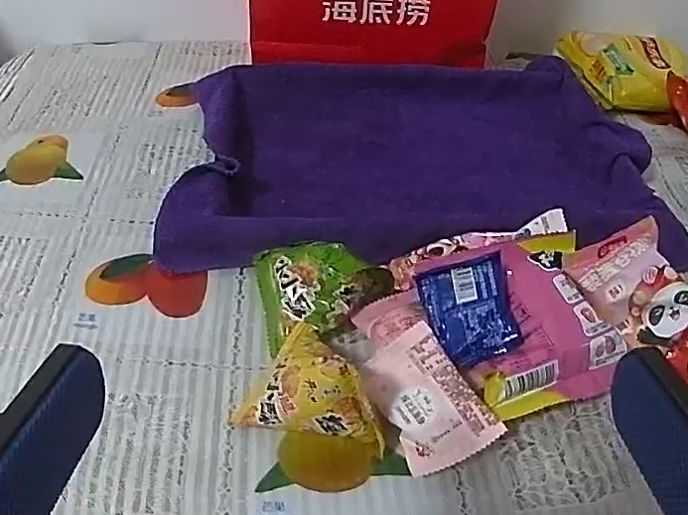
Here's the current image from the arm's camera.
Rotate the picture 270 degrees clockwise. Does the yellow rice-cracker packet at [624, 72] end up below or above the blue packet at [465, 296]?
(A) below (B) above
(B)
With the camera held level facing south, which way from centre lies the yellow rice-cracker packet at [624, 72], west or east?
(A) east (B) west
(B)
